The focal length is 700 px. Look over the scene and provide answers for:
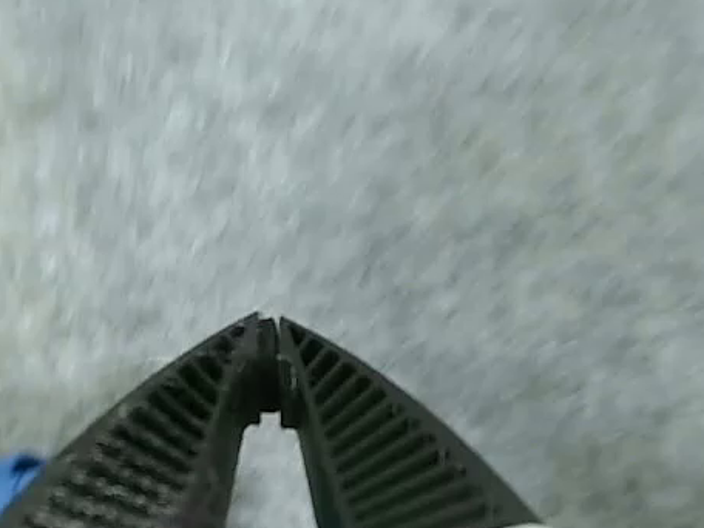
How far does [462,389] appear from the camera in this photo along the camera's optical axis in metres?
0.160

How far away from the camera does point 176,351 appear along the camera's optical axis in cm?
15.8

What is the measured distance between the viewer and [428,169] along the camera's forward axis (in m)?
0.163

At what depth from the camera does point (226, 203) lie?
0.524 ft

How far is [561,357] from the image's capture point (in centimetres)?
16.2

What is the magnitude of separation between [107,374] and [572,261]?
10.9 centimetres

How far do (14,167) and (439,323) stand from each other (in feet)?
0.341

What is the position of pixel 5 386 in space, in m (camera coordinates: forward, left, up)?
(0.157, 0.079, -0.028)

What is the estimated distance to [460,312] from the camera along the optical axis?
6.32 inches

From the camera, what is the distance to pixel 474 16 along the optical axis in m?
0.166

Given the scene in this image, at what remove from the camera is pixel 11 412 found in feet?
0.517

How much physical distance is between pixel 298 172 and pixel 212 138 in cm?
2.2

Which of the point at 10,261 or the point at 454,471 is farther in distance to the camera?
the point at 10,261

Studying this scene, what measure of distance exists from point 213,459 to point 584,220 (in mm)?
106

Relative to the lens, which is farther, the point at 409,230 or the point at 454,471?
the point at 409,230

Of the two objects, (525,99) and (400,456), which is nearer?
(400,456)

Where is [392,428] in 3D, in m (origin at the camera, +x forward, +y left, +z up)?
(0.102, -0.006, -0.024)

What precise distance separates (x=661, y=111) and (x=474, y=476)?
0.371 feet

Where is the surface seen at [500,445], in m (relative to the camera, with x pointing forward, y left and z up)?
(0.160, -0.033, -0.040)

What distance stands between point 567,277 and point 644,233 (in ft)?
0.069

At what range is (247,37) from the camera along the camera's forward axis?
0.534ft
